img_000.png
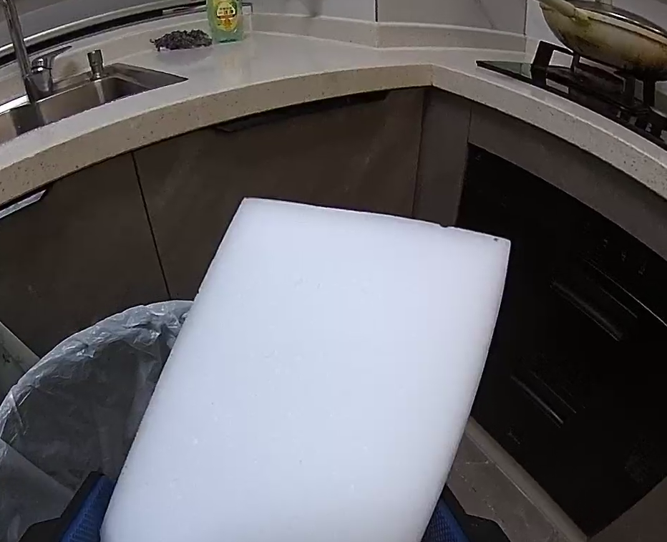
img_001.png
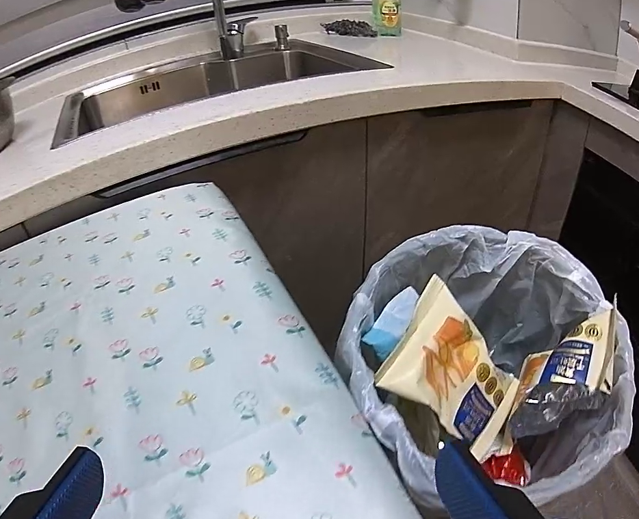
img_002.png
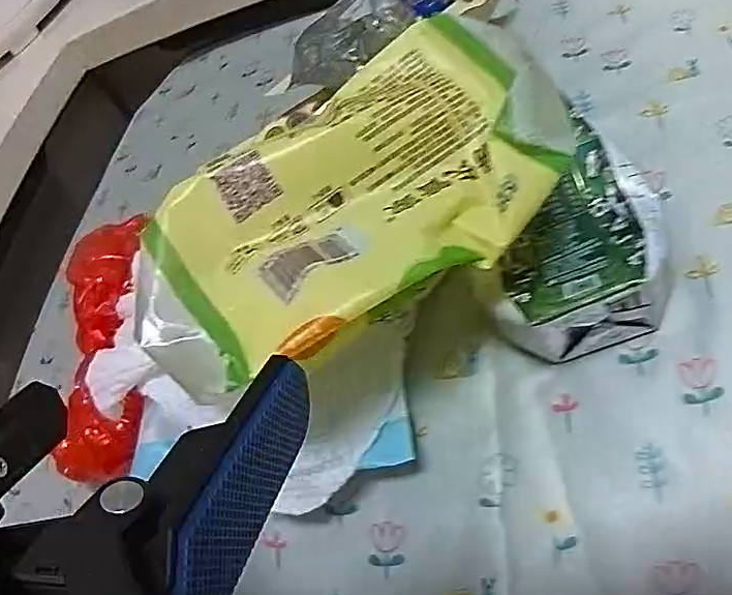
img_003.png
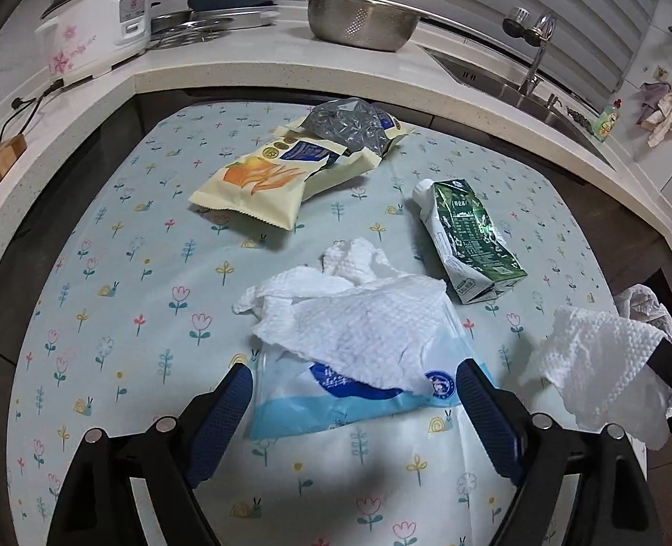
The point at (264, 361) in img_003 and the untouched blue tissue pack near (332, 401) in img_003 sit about 5.0 cm from each other.
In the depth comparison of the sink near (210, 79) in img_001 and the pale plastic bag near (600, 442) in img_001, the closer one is the pale plastic bag.
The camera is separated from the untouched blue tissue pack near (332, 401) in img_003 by 14.8 cm.
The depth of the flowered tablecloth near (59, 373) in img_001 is 27.8 cm.
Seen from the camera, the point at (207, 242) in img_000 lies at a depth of 61.2 cm.
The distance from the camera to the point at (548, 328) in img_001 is 38.1 cm.
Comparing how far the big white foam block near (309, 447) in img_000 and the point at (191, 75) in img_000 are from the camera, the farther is the point at (191, 75) in img_000.
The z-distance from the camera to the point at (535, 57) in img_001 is 84.2 cm.
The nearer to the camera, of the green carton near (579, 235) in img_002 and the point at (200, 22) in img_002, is the green carton near (579, 235) in img_002.
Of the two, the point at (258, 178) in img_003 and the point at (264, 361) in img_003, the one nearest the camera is the point at (264, 361) in img_003.
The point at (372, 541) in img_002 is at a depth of 24.5 cm.
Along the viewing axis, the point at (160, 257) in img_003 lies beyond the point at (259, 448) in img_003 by 6.5 cm.
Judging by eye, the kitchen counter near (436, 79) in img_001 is 63.6 cm from the camera.
